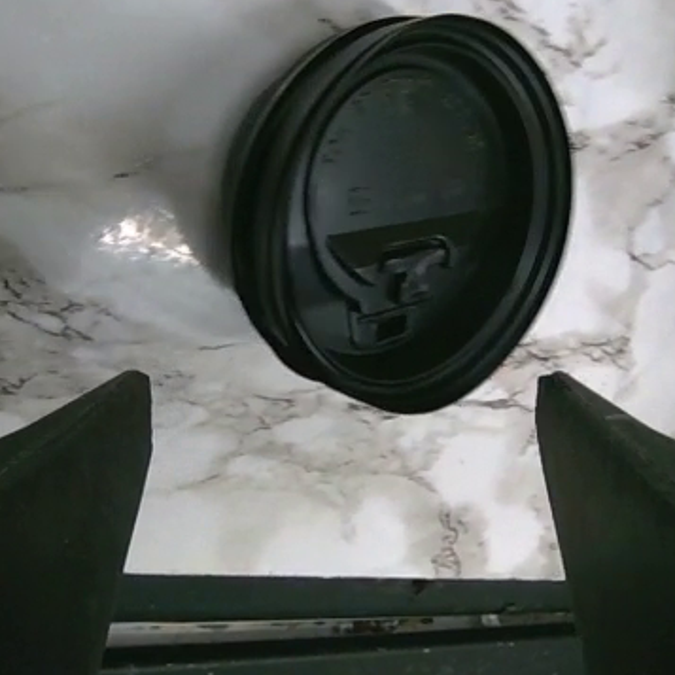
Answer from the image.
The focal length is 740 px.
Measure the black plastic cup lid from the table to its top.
It stands 0.037 m high.
